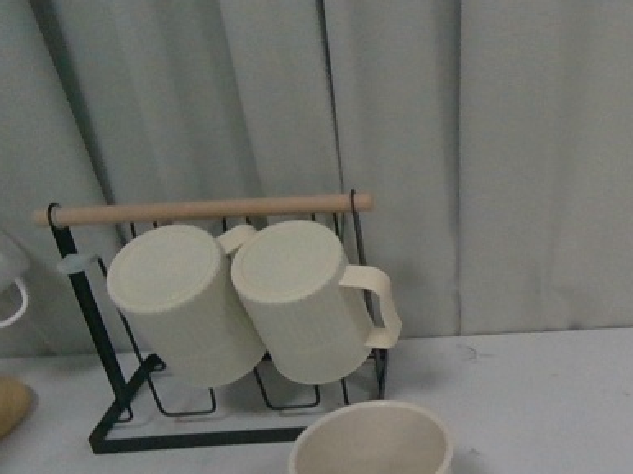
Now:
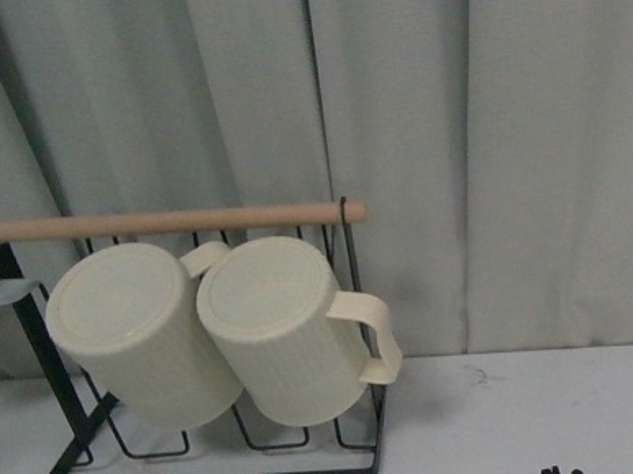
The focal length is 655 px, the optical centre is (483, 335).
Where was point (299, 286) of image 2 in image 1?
[316, 259]
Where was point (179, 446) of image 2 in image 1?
[207, 406]
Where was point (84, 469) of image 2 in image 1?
[124, 425]
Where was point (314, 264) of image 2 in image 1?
[328, 241]
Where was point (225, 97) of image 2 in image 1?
[254, 105]
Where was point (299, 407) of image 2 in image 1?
[313, 366]
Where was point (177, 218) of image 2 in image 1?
[213, 206]
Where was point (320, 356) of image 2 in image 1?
[332, 319]
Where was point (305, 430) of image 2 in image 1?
[317, 391]
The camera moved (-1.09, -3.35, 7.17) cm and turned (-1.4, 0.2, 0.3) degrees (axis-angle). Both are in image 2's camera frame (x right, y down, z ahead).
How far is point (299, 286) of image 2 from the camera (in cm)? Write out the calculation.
In image 1: (316, 259)
Lens distortion: small
Corrected for the turn = (316, 259) rotated by (1.4, -0.2, -0.3) degrees = (313, 244)
Parallax in y = 244 - 286 = -42 px
Pixels from centre = 244 - 335 = -91 px
Depth = (focal length * move down - pixels from centre * move ahead) / parallax = (655 * (-3.35) - (-91) * 7.17) / (-42) = (-2194.25 - (-652.47)) / (-42) = -1541.78 / (-42) = 36.7 cm
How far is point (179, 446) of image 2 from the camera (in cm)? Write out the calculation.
In image 1: (207, 406)
Lens distortion: small
Corrected for the turn = (207, 406) rotated by (1.4, -0.2, -0.3) degrees = (205, 391)
Parallax in y = 391 - 446 = -55 px
Pixels from centre = 391 - 335 = 56 px
Depth = (focal length * move down - pixels from centre * move ahead) / parallax = (655 * (-3.35) - 56 * 7.17) / (-55) = (-2194.25 - 401.52) / (-55) = -2595.77 / (-55) = 47.2 cm
